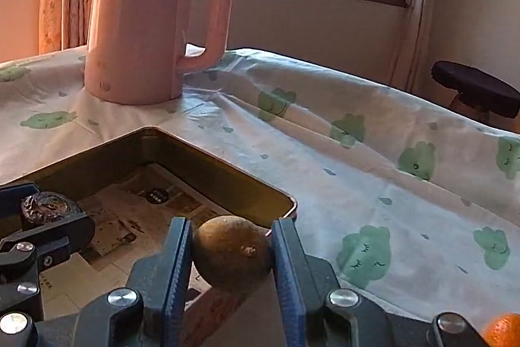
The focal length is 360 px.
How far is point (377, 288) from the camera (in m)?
0.227
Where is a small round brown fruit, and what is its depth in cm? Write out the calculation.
Location: (232, 254)
Endpoints: (202, 223), (260, 281)
Size in pixels = sqrt((260 - 202)^2 + (281 - 223)^2) = 82 px
Physical size ≈ 2.6 cm
Distance = focal length * physical size / size in pixels = 360 * 2.6 / 82 = 11.4 cm
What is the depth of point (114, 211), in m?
0.269
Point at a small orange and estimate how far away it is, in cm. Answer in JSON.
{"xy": [508, 342], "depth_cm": 14.6}
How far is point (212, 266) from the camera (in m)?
0.107
